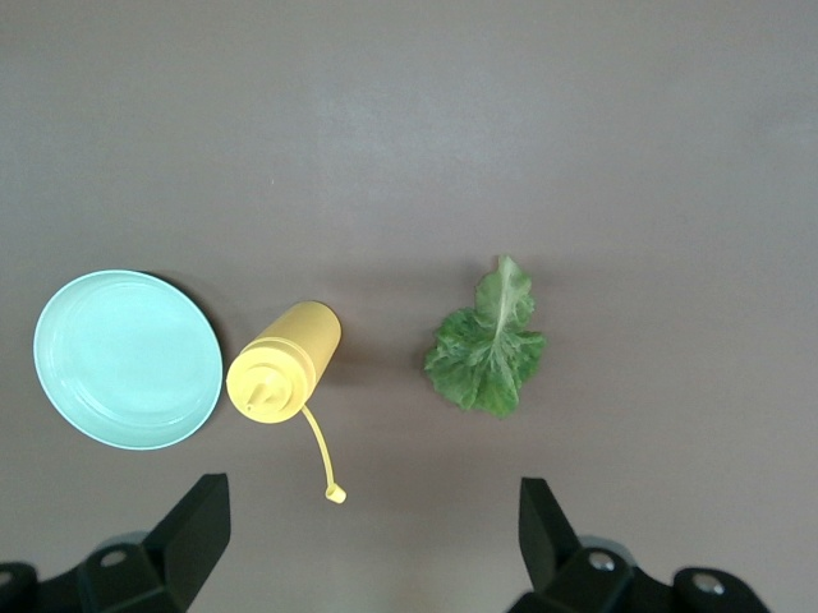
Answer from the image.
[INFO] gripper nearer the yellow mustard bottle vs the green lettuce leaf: the yellow mustard bottle
